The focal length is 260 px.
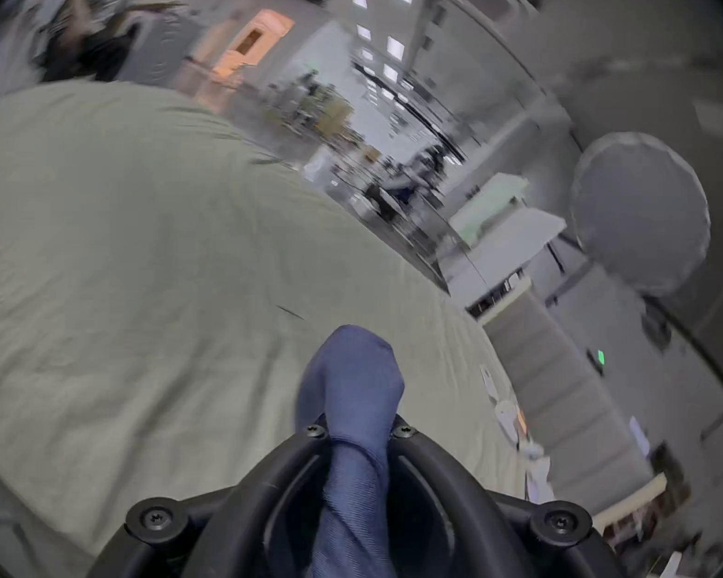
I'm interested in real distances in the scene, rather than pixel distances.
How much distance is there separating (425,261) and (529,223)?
165.0 cm

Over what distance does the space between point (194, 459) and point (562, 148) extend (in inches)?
284.14

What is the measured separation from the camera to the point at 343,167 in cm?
484.8

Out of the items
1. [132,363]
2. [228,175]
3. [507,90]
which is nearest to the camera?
[132,363]

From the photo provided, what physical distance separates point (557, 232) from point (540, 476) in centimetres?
268.8

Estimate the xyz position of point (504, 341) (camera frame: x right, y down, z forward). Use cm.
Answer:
(69.7, 24.8, 115.1)

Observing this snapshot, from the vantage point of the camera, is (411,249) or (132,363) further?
(411,249)

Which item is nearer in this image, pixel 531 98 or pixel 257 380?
pixel 257 380

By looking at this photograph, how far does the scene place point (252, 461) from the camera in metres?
0.203

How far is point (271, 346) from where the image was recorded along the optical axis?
0.326m

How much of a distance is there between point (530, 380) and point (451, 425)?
2.180ft

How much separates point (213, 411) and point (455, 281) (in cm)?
377.2

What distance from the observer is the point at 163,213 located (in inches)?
13.01

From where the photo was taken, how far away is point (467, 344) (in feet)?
3.082

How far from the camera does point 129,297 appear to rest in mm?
217

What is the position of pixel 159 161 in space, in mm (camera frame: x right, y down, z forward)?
(-412, -267, 396)

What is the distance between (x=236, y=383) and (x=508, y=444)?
0.752m

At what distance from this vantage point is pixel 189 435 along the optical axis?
0.589 feet

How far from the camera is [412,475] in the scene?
6.6 centimetres

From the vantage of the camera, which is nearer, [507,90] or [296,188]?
[296,188]

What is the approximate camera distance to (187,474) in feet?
0.504

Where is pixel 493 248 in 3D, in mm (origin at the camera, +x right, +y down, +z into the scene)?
(1806, -571, 3322)

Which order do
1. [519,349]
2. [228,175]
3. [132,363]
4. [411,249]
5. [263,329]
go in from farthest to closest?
[411,249] > [519,349] > [228,175] > [263,329] > [132,363]
